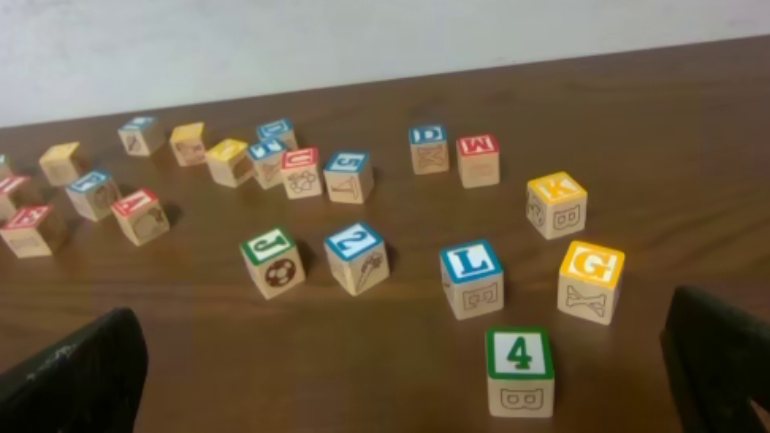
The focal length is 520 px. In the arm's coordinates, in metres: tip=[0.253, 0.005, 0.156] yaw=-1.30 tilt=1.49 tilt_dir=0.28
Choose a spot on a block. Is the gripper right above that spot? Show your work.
Block: at (591, 265)
Going straight down, the gripper lands: below the picture
Error right in the picture ≈ 0.095 m
Error up in the picture ≈ 0.156 m
Picture right, in the arm's axes = (cos(yaw), sin(yaw)) = (cos(-1.30), sin(-1.30)) = (0.267, -0.964)
Picture up, in the arm's axes = (-sin(yaw), cos(yaw)) = (0.964, 0.267)
Move = error right × picture right + error up × picture up = 0.095 × (0.267, -0.964) + 0.156 × (0.964, 0.267) = (0.176, -0.050) m
New position = tip + move = (0.253, 0.005) + (0.176, -0.050) = (0.429, -0.045) m
Distance to move = √(0.176² + (-0.050)²) = 0.183 m
Lined up (within 0.02 m)? 0.183 ≥ 0.02, so no
